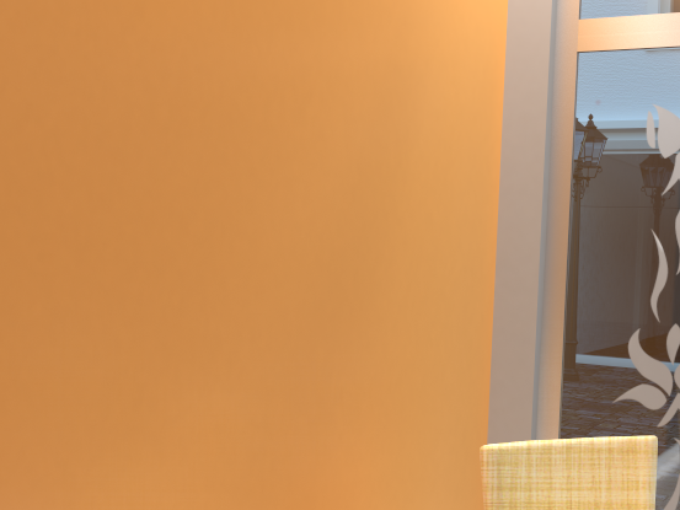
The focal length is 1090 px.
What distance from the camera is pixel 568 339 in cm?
494

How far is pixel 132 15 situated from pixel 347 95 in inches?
45.4

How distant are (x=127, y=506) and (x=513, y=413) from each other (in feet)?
8.67

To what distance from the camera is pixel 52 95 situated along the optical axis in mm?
2361

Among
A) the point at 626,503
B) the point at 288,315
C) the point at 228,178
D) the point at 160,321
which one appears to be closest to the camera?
the point at 160,321

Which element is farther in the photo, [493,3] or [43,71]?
[493,3]

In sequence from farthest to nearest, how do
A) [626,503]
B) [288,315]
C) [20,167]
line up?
[626,503], [288,315], [20,167]

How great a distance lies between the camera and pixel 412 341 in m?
4.20

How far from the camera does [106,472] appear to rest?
102 inches

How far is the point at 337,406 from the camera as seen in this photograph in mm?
3658

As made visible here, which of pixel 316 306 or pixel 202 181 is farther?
pixel 316 306

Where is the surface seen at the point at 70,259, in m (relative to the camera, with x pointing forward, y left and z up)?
(2.44, 0.61, -0.01)

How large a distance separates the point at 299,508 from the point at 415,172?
1379 millimetres

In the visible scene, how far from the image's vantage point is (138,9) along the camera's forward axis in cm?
262

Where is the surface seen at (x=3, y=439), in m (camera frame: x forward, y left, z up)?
(2.27, 0.72, -0.39)

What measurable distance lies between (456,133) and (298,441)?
1650mm

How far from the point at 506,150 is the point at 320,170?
5.66 ft

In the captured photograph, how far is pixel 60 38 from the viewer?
7.81 ft

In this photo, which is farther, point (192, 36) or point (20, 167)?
point (192, 36)

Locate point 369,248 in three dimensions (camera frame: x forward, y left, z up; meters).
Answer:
(3.83, -0.10, 0.02)

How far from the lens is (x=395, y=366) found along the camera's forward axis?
4.06 m

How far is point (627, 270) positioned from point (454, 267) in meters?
0.82

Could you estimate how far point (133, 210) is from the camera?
263cm
